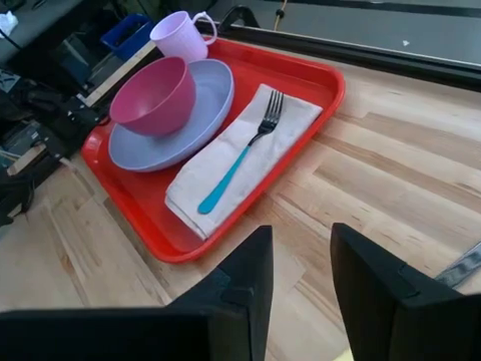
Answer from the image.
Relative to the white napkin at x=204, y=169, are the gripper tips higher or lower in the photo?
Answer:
lower
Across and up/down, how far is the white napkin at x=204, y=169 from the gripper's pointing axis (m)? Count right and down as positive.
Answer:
[-0.104, 0.093]
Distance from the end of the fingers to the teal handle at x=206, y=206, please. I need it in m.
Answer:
0.331
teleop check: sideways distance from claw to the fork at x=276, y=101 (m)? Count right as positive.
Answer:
-0.003
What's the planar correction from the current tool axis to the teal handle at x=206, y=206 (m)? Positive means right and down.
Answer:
[-0.094, 0.125]
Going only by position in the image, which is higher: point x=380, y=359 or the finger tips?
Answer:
the finger tips
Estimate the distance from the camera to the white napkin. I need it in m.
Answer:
0.463
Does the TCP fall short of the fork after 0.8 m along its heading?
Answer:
no
